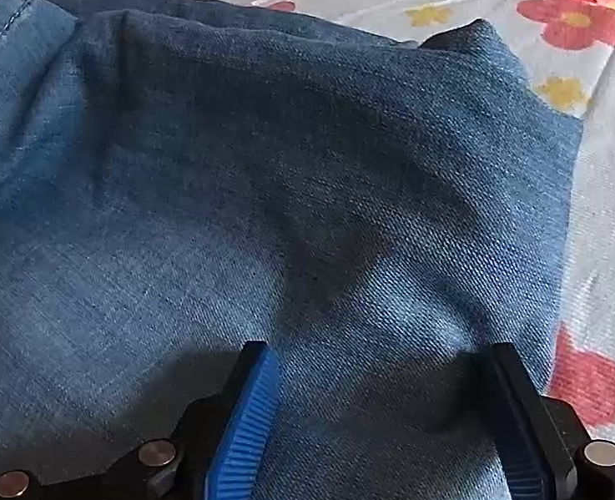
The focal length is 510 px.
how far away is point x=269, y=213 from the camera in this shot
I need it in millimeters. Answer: Depth: 139 millimeters.
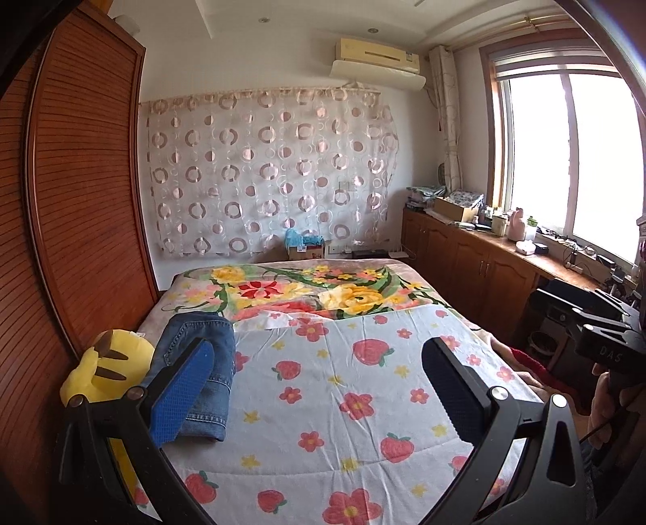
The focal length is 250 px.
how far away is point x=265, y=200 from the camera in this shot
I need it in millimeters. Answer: Depth: 1936 millimeters.
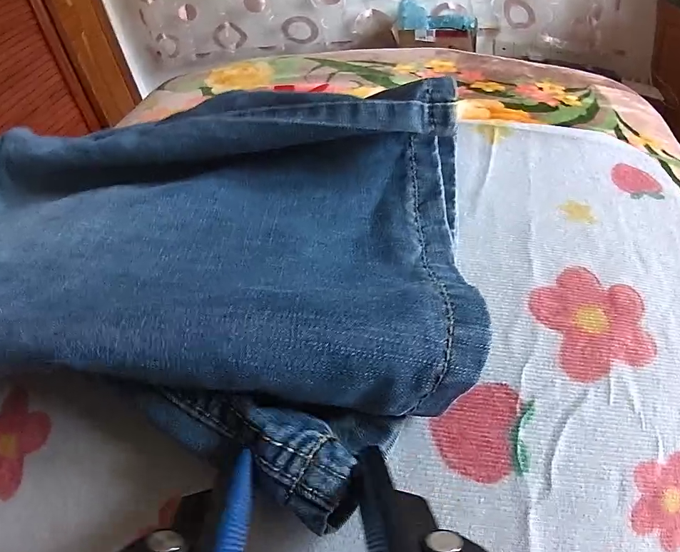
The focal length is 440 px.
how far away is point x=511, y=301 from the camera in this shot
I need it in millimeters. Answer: Depth: 177 millimeters.
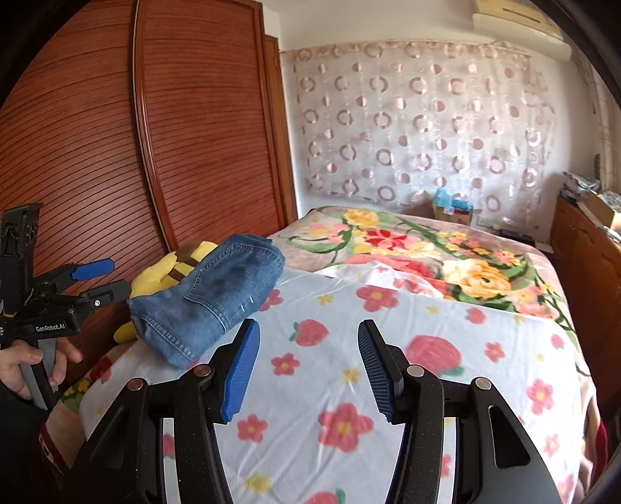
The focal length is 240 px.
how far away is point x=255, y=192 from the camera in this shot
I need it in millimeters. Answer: Depth: 1067 millimeters.
